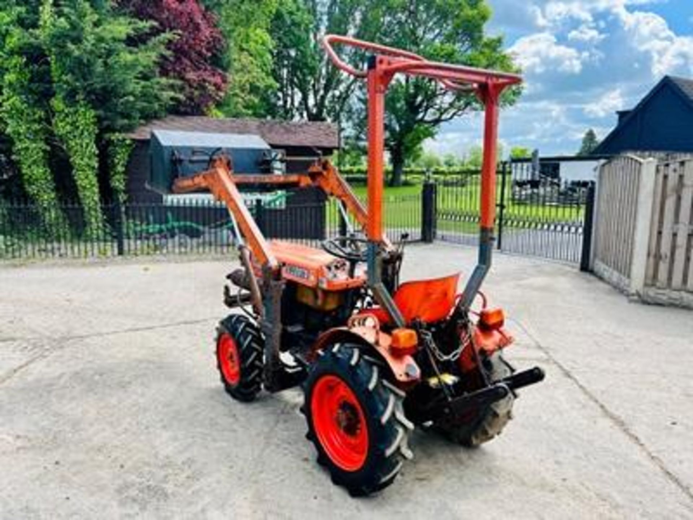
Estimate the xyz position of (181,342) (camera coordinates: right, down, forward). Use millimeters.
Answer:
(-1694, 841, 5508)

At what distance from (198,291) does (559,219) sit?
334 inches

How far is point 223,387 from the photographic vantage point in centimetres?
435

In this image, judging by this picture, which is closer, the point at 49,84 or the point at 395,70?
the point at 395,70

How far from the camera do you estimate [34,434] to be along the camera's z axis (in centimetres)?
355

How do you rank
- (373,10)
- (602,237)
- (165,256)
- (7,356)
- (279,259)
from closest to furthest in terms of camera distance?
(279,259) → (7,356) → (602,237) → (165,256) → (373,10)

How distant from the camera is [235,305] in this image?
4.34 meters

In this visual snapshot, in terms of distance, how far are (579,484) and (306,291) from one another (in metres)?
2.05

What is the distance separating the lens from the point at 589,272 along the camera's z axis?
30.1 ft

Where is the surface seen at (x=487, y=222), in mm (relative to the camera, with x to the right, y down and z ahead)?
(775, -205, 2957)

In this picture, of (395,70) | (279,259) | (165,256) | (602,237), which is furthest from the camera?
(165,256)

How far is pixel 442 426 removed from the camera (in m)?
3.32

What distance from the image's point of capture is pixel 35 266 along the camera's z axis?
9539mm

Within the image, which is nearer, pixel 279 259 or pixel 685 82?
pixel 279 259

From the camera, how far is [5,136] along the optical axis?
12.4 metres

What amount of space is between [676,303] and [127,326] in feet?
22.3

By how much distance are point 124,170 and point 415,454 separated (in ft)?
38.1

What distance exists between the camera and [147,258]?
10.3 m

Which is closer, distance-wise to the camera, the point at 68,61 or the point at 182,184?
the point at 182,184

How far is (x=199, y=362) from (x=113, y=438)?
4.76ft

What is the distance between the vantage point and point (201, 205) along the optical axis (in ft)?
40.0

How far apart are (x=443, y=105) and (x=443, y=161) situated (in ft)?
134

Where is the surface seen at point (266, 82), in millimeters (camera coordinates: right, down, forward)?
(-3062, -6765, 20516)
